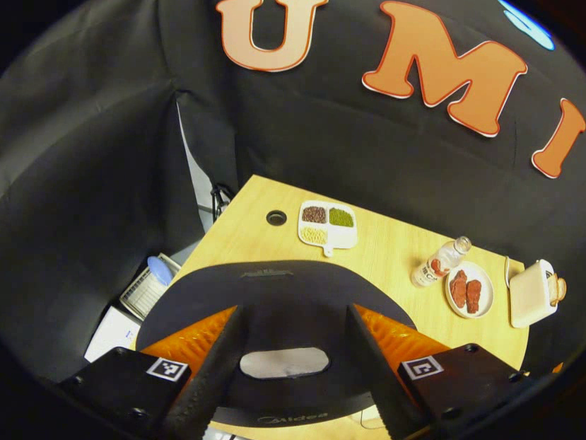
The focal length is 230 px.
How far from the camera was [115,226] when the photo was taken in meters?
0.695

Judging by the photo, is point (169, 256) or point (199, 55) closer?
point (199, 55)

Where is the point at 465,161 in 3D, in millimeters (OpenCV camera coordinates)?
(477, -176, 472)

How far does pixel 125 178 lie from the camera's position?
0.660 m

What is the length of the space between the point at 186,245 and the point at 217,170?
0.655m

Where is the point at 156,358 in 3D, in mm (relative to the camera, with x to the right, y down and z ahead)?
(-63, 73, 72)

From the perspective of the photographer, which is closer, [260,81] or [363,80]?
[363,80]

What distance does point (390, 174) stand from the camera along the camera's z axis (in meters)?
0.617

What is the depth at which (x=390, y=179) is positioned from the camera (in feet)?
2.069

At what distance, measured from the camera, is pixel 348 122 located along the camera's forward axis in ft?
1.811

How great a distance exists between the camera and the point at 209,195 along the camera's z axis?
51.10 inches

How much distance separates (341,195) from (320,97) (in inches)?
14.95

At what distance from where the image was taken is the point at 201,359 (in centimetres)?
8.6

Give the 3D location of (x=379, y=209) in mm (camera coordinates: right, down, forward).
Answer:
(296, -41, 736)

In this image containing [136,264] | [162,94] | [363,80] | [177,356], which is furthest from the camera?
[136,264]

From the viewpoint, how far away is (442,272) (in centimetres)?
40.7

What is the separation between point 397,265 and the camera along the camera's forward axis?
54.8 cm

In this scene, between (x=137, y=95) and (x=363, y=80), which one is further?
(x=137, y=95)

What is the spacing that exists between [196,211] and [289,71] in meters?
1.077

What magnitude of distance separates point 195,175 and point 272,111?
704 mm

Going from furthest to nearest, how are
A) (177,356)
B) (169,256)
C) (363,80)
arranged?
(169,256)
(363,80)
(177,356)

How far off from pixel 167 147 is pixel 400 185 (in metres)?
0.914
